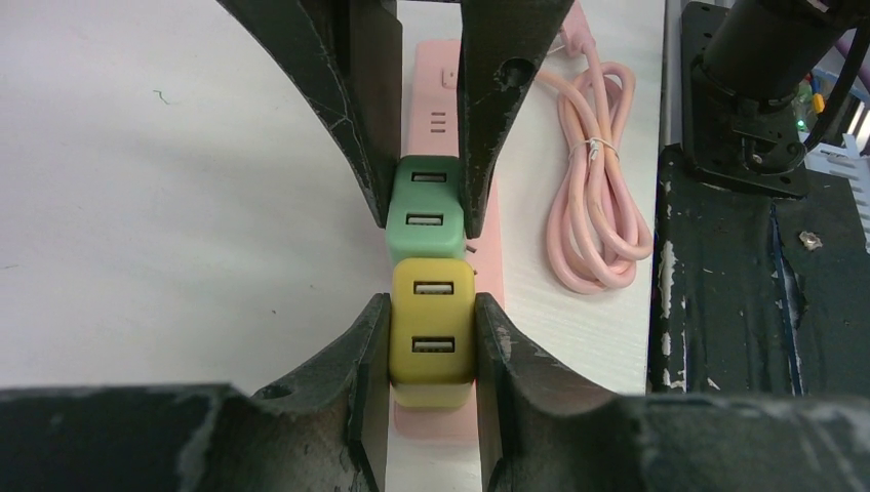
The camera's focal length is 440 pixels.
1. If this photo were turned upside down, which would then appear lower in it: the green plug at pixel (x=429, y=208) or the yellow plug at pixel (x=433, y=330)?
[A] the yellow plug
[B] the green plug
[B]
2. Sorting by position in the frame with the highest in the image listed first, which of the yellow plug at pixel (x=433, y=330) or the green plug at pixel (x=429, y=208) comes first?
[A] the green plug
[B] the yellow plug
[A]
